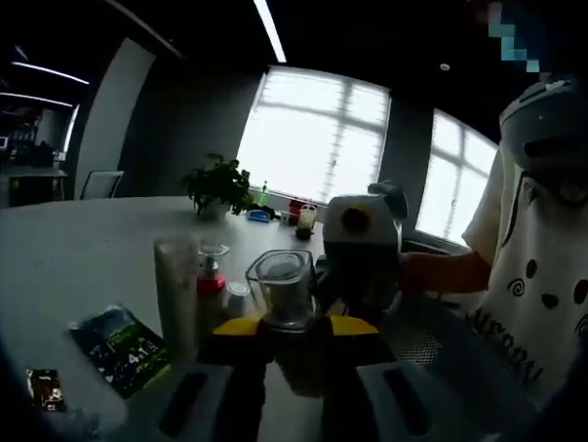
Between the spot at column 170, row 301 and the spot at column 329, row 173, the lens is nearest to the spot at column 170, row 301.
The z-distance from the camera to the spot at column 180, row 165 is 2.46m.
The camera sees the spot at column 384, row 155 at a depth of 2.20m.
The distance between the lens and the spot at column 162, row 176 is 2.49m.
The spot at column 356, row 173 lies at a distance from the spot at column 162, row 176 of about 2.66m.
